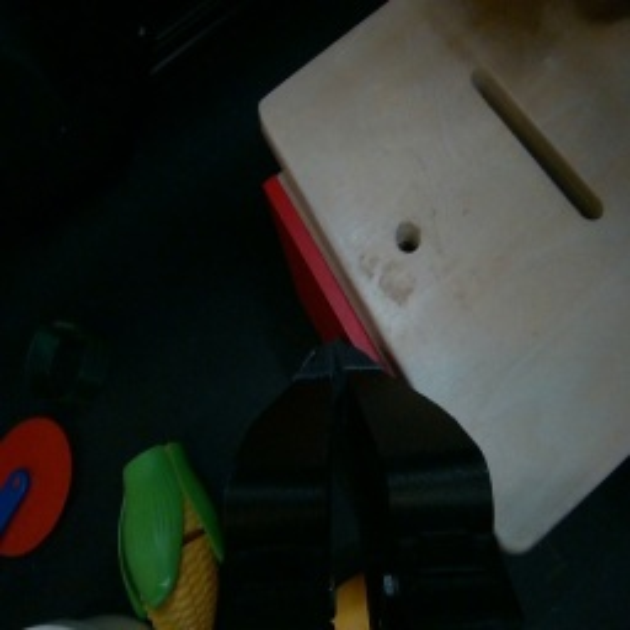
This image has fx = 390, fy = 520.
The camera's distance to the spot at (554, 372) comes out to 120 millimetres.
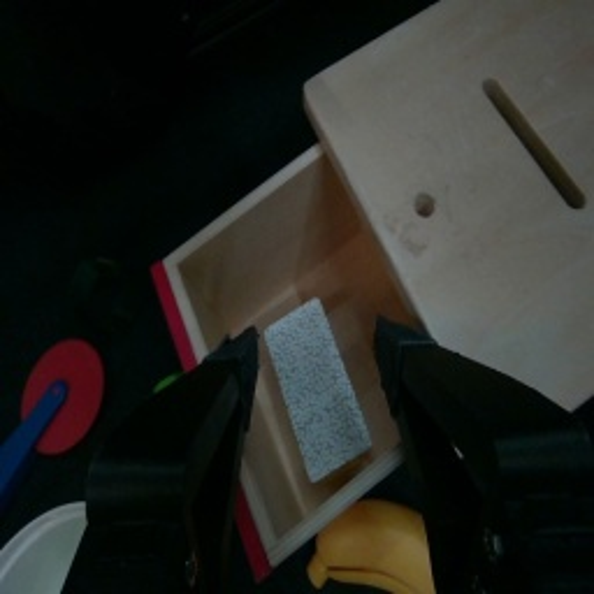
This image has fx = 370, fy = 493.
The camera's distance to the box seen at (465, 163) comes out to 164 millimetres.
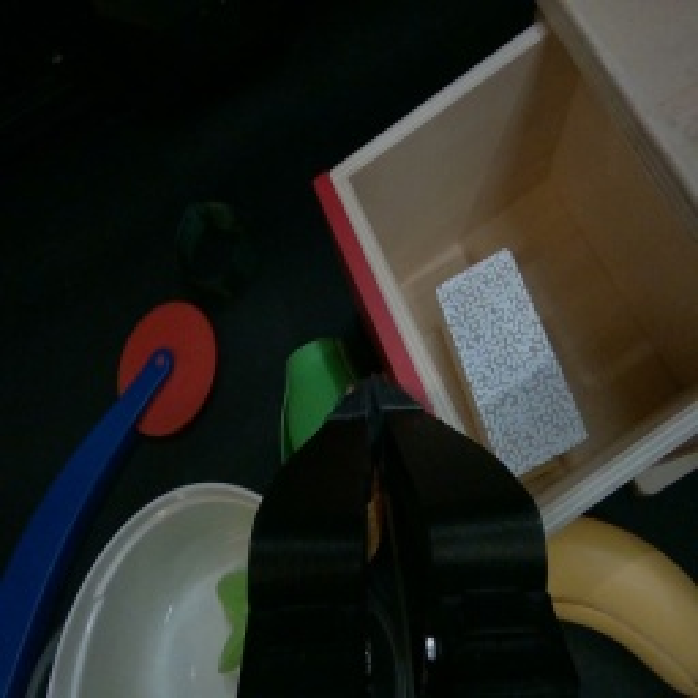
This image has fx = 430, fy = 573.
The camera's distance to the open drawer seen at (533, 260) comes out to 237 millimetres.
